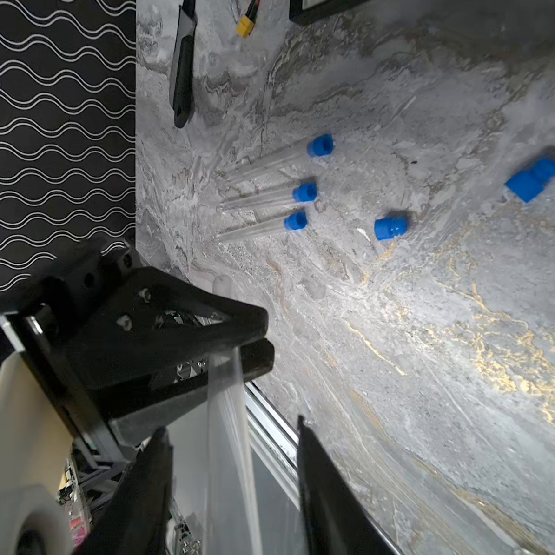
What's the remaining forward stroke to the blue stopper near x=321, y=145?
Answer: 228 millimeters.
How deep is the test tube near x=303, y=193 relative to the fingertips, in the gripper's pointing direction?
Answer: 234 millimeters.
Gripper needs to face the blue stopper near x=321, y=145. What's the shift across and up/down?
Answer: Right 70 millimeters; up 58 millimeters.
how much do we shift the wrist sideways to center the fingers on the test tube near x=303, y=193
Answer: Right 59 millimeters.
